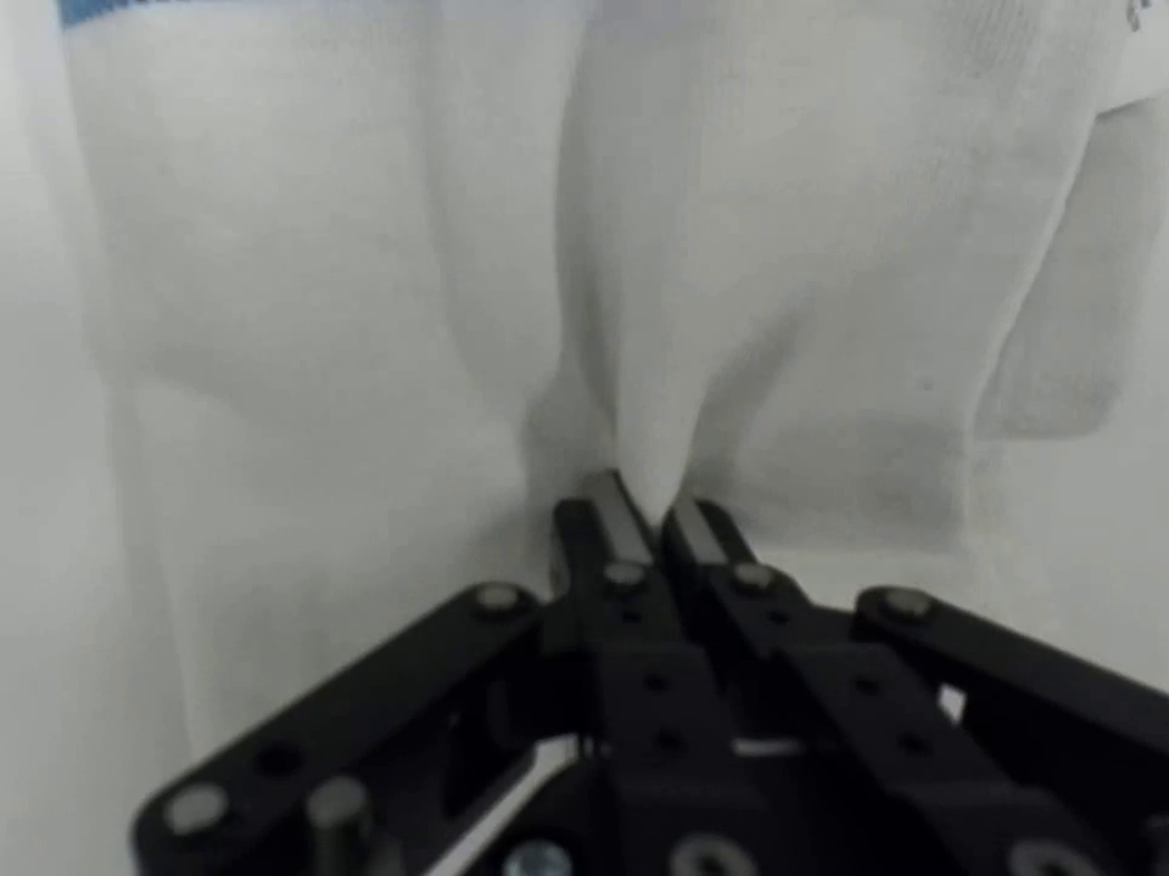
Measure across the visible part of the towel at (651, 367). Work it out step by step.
Physical span ≈ 16.6 cm
Opposite edges: (107, 375), (997, 362)
Span in pixels = √((997 − 107)² + (375 − 362)²) = 890 px
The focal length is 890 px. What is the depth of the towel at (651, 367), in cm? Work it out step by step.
Distance from the camera = focal length × physical span / span in pixels = 890 × 16.6 / 890 = 16.6 cm
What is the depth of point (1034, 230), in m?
0.159
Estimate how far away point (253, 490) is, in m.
0.172
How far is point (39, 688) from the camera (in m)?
0.180
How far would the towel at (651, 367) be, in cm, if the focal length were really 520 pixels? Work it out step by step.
Distance from the camera = focal length × physical span / span in pixels = 520 × 16.6 / 890 = 9.7 cm
